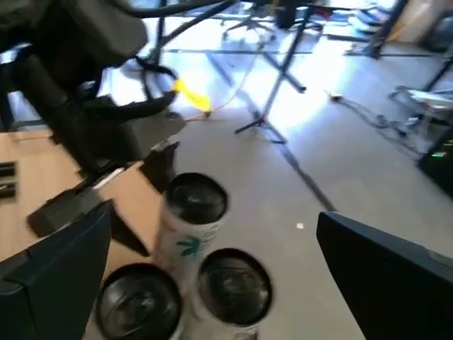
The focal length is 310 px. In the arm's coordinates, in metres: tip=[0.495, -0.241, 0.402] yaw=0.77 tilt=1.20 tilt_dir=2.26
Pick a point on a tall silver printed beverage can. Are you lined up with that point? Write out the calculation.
Tall silver printed beverage can: pixel (196, 197)
Going straight down, the gripper lands at: (177, 329)
Gap right in the picture: about 0.011 m
Gap up in the picture: about 0.099 m
Picture right, in the arm's axes = (cos(yaw), sin(yaw)) = (cos(0.77), sin(0.77)) = (0.718, 0.696)
Picture up, in the arm's axes = (-sin(yaw), cos(yaw)) = (-0.696, 0.718)
Move = gap right * picture right + gap up * picture up = 0.011 * (0.718, 0.696) + 0.099 * (-0.696, 0.718) = (-0.061, 0.079) m
Target = tip + move = (0.495, -0.241) + (-0.061, 0.079) = (0.434, -0.162) m
Length of the move = sqrt((-0.061)^2 + 0.079^2) = 0.100 m
Lined up (within 0.02 m)? 0.100 >= 0.02, so no
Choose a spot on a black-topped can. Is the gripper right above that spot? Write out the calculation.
Black-topped can: pixel (140, 302)
Going straight down, the gripper lands at: (177, 329)
Gap right in the picture: about -0.024 m
Gap up in the picture: about 0.013 m
Picture right, in the arm's axes = (cos(yaw), sin(yaw)) = (cos(0.77), sin(0.77)) = (0.718, 0.696)
Picture up, in the arm's axes = (-sin(yaw), cos(yaw)) = (-0.696, 0.718)
Move = gap right * picture right + gap up * picture up = -0.024 * (0.718, 0.696) + 0.013 * (-0.696, 0.718) = (-0.026, -0.007) m
Target = tip + move = (0.495, -0.241) + (-0.026, -0.007) = (0.469, -0.248) m
Length of the move = sqrt((-0.026)^2 + (-0.007)^2) = 0.027 m
Lined up (within 0.02 m)? 0.027 >= 0.02, so no
